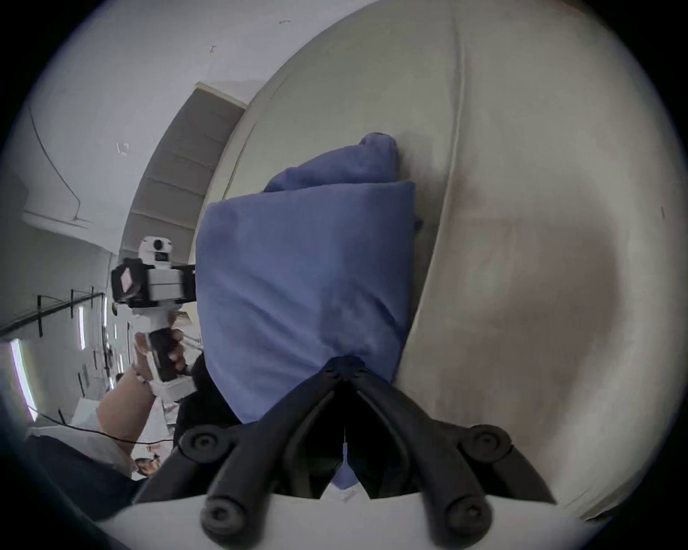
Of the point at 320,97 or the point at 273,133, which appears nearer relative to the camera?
the point at 320,97

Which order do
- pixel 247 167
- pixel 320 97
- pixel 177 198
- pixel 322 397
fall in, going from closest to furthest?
pixel 322 397 < pixel 320 97 < pixel 247 167 < pixel 177 198

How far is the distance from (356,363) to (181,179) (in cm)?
105.5

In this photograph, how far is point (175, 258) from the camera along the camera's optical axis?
693mm

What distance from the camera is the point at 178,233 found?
0.70 metres

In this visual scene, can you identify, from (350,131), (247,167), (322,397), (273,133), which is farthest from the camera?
(247,167)

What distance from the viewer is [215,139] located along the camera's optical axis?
751mm

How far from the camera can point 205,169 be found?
74.6 centimetres

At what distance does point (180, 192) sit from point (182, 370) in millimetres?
838

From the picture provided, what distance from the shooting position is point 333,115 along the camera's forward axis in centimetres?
16.1

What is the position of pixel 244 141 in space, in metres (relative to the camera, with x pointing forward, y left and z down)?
(0.414, 0.259, -0.347)

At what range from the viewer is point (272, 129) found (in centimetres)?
27.4

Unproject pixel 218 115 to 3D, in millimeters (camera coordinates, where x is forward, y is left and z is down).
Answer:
(732, 674, -861)

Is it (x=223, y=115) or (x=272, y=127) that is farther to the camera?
(x=223, y=115)

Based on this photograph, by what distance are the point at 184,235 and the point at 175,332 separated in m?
0.71

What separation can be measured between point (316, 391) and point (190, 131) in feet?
3.96

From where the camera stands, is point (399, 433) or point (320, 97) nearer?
point (399, 433)

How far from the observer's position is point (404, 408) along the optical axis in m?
0.06

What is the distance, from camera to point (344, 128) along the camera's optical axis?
145 millimetres

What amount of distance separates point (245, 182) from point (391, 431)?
0.36 m

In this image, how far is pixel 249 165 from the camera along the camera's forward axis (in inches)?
11.90

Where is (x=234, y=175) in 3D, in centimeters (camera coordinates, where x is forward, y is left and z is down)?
(37.2, 24.1, -21.9)

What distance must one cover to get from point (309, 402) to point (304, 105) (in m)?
0.32
